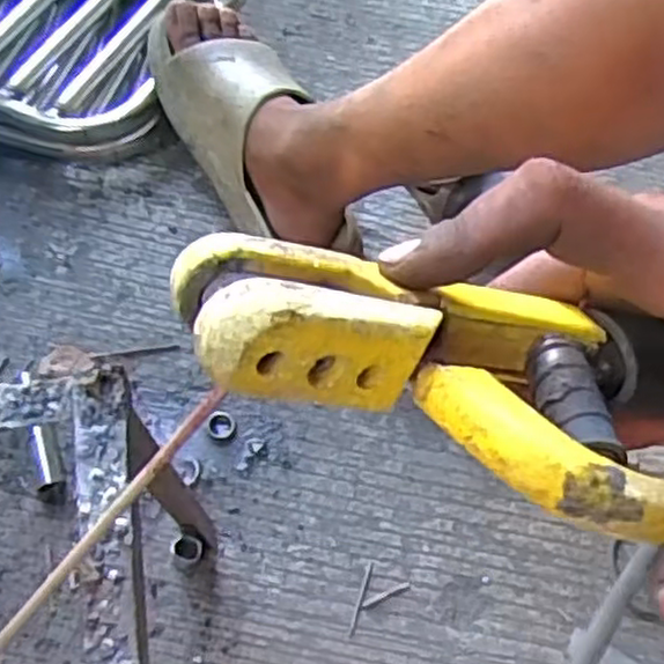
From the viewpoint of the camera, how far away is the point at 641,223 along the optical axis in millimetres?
212

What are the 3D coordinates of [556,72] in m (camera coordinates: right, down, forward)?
(0.126, -0.145, 0.449)

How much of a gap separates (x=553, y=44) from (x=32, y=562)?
518 mm

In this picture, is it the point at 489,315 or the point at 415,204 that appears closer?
the point at 489,315

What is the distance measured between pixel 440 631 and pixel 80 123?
0.531 m

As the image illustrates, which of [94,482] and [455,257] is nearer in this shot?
[455,257]

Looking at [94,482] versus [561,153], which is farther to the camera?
[561,153]

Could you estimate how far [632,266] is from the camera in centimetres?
21.5

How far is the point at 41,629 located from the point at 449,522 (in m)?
0.319

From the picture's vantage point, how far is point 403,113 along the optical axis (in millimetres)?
565

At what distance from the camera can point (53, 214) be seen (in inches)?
30.38

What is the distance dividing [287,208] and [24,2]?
0.364m

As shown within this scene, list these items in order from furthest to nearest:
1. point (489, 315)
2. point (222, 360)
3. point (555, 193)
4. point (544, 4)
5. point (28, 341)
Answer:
point (28, 341), point (544, 4), point (489, 315), point (555, 193), point (222, 360)

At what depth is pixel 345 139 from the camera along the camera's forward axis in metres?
0.626

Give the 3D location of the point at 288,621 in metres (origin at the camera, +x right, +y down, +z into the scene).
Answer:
(-0.033, 0.219, 0.614)

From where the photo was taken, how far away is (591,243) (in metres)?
0.210

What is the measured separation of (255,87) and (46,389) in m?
0.411

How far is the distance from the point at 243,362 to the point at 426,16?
2.721ft

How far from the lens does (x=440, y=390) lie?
7.79 inches

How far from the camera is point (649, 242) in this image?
0.213m

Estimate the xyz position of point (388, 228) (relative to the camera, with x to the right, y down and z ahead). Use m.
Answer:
(0.054, -0.100, 0.780)

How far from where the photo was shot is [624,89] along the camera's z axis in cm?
42.1

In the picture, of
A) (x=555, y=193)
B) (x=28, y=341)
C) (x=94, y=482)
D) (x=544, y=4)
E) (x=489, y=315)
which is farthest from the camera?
(x=28, y=341)
